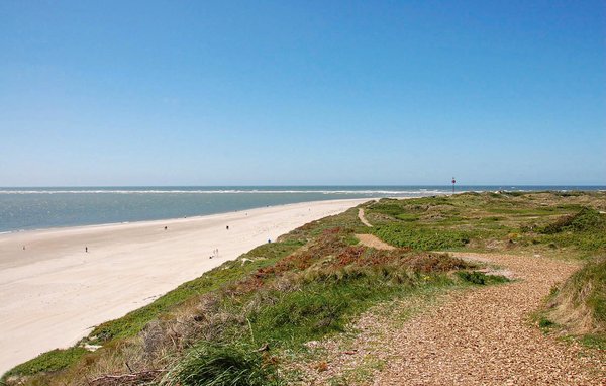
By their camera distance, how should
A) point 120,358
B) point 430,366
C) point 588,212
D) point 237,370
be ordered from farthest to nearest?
point 588,212
point 120,358
point 430,366
point 237,370

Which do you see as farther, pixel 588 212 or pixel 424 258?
pixel 588 212

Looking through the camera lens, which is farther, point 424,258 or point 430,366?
point 424,258

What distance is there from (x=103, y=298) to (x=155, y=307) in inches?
336

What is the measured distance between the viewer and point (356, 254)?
22750mm

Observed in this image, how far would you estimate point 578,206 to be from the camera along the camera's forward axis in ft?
163

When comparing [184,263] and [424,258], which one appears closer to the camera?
[424,258]

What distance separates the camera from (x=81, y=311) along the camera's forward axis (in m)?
23.5

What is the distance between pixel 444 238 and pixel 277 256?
39.3ft

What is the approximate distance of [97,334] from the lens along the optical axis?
17484 millimetres

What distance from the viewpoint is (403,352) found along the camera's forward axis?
9570 mm

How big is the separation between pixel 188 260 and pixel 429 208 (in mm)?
34304

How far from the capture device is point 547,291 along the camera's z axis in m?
14.1

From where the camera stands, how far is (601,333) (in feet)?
30.0

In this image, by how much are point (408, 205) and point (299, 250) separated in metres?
37.5

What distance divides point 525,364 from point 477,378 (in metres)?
1.37

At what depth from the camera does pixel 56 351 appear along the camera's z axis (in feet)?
52.3

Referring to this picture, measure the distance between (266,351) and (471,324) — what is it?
5.80 m

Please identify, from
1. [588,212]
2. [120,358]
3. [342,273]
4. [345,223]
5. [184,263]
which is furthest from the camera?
[345,223]

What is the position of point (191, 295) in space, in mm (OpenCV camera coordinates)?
(-5811, 5338, 20828)

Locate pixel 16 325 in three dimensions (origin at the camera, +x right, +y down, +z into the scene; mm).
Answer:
(-15525, 7201, 21688)

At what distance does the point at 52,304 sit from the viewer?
25.4 metres

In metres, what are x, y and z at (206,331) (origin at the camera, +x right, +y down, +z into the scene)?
(-2.69, 3.87, 11.16)
